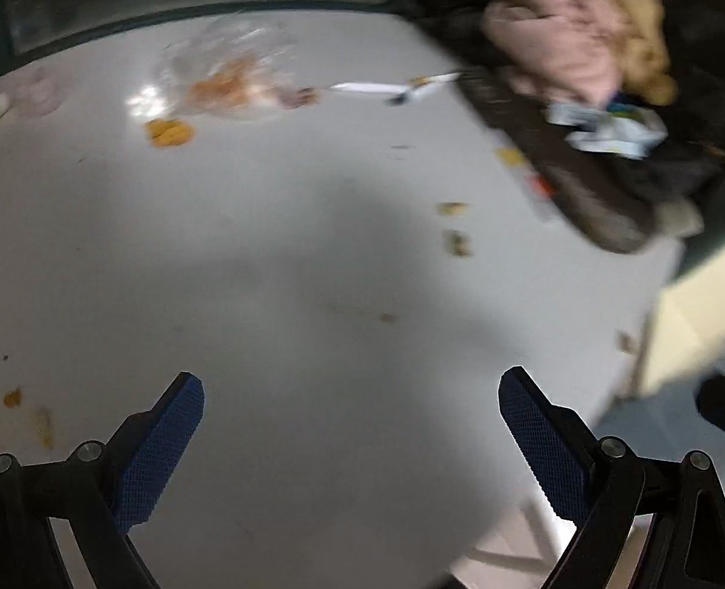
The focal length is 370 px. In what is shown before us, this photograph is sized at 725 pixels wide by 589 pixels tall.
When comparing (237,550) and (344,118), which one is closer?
(237,550)

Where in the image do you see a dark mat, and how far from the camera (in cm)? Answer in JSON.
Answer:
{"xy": [590, 195], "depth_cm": 40.7}

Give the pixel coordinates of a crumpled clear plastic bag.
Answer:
[229, 71]

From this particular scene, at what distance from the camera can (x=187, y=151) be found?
30.6 cm

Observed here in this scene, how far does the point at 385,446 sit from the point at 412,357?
7.1cm

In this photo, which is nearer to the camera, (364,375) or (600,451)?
(600,451)

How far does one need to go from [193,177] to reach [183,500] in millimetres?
263

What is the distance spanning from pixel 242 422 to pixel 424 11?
828mm

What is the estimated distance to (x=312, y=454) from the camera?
220 mm

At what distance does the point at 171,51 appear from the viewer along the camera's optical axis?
0.942 feet

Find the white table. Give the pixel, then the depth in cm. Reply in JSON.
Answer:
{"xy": [295, 272], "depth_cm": 27.9}

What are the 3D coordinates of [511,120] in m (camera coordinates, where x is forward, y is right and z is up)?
(0.449, 0.215, 0.245)

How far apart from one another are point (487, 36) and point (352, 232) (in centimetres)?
50.4

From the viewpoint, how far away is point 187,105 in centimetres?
33.6

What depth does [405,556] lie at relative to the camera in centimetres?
20.1

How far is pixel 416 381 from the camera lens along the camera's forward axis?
26.5 centimetres

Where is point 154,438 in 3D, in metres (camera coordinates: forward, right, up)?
(0.078, -0.053, -0.038)

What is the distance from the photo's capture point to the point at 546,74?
437 millimetres

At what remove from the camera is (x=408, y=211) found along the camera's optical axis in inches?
13.51

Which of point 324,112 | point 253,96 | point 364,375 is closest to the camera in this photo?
point 364,375
